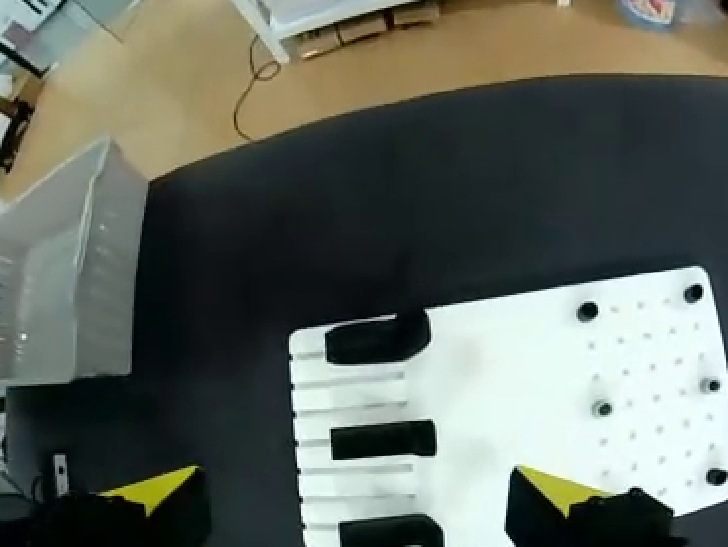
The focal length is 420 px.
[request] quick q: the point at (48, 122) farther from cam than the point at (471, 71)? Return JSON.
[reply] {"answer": true}
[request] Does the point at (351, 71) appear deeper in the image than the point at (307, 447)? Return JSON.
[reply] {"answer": true}
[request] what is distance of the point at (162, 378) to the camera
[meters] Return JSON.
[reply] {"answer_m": 0.32}
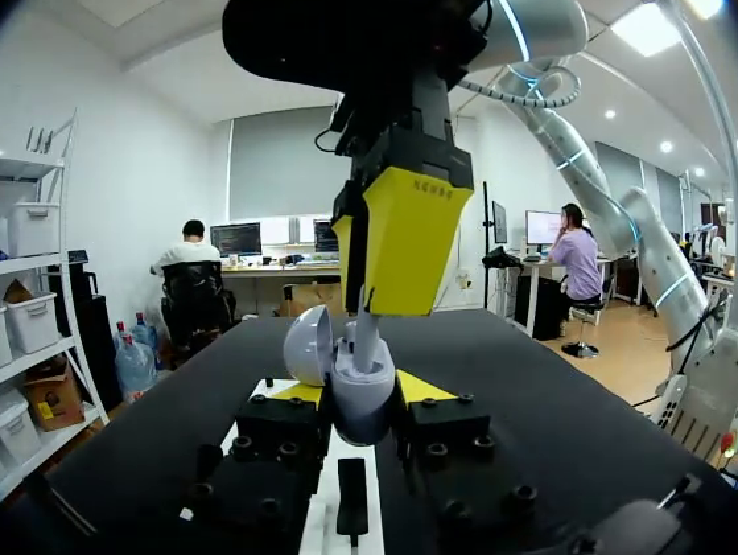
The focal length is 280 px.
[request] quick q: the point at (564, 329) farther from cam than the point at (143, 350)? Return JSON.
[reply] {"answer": true}
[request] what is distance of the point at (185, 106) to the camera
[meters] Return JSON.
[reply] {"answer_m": 2.05}
